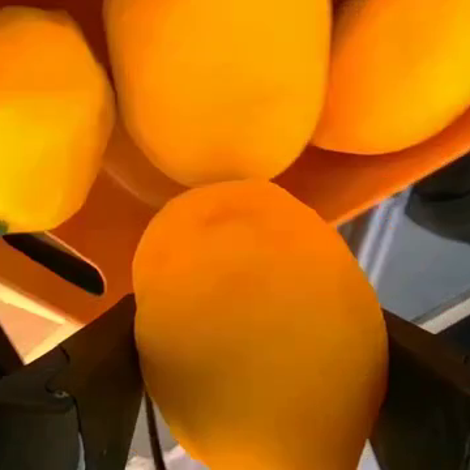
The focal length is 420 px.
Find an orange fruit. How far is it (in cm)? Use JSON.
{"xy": [221, 60], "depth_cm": 10.2}
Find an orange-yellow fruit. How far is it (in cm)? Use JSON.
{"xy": [261, 341], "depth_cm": 7.0}
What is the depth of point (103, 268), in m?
0.174
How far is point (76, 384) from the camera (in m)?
0.064
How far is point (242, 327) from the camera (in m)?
0.071
